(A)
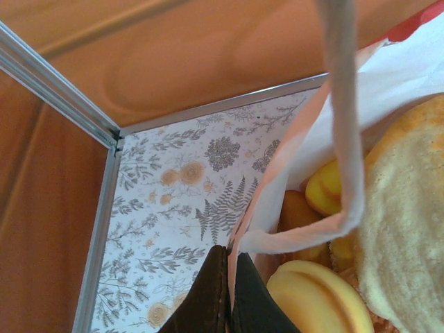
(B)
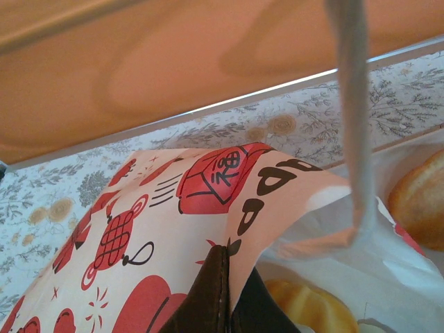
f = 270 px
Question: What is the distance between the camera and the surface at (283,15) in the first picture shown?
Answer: 37.8 cm

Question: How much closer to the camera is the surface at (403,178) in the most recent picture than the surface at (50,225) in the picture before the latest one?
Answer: 15.3 cm

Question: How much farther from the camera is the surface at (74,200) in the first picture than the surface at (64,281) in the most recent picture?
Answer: 29.3 cm

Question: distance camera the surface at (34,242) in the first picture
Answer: 39.5 cm

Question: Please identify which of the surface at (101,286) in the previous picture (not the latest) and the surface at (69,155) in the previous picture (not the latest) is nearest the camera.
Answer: the surface at (101,286) in the previous picture (not the latest)

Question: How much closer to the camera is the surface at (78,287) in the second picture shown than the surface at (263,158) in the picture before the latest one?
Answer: 23.8 cm

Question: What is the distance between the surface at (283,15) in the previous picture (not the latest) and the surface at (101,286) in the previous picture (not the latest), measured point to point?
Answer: 47.3 cm

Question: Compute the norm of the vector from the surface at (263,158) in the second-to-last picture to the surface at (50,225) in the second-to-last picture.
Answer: 35.0 cm

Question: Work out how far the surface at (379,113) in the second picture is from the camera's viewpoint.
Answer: 35.6 cm

